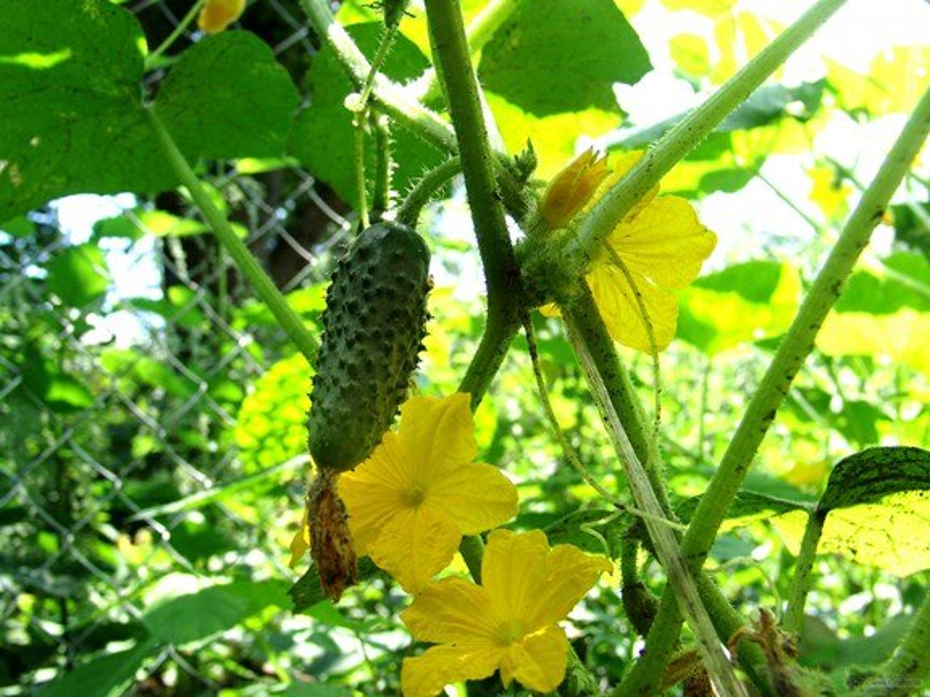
(1) Tell me whether the point at column 338, row 571 is closer to the camera than the point at column 678, row 255. True or false?
Solution: true
(2) Tell me whether the green cucumber fruit is closer to the camera than the point at column 108, row 121. True or false?
Solution: true
(3) Tell me whether the yellow flower @ column 645, row 262 is closer to the camera than the point at column 556, row 146. True or false?
Solution: true
(4) distance the point at column 678, row 255 and the yellow flower @ column 645, row 262
Reply in plain English.
Solution: Estimated: 11 mm.
(5) What's the straight distance from the point at column 556, row 146 over to the green cucumber fruit @ column 368, row 342? Reply in plain English.
Solution: About 277 mm.
(6) Please give distance of the point at column 108, row 121 from the point at column 338, row 571. Reply in plain English.
Solution: Straight line: 308 mm.
